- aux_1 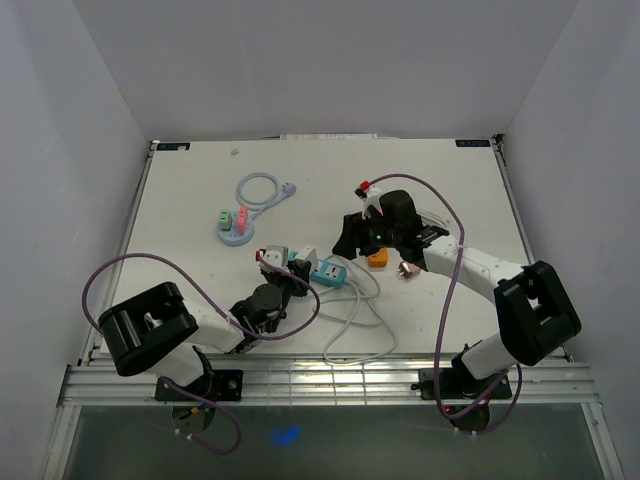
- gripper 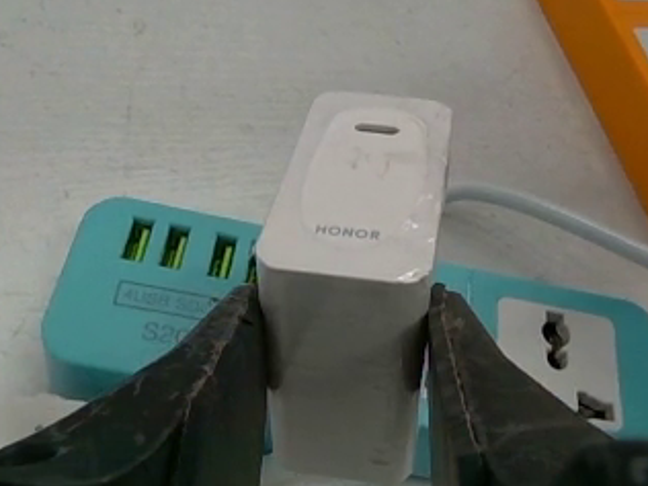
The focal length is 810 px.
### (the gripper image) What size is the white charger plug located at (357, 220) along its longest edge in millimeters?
77

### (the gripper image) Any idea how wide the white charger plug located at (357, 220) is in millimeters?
27

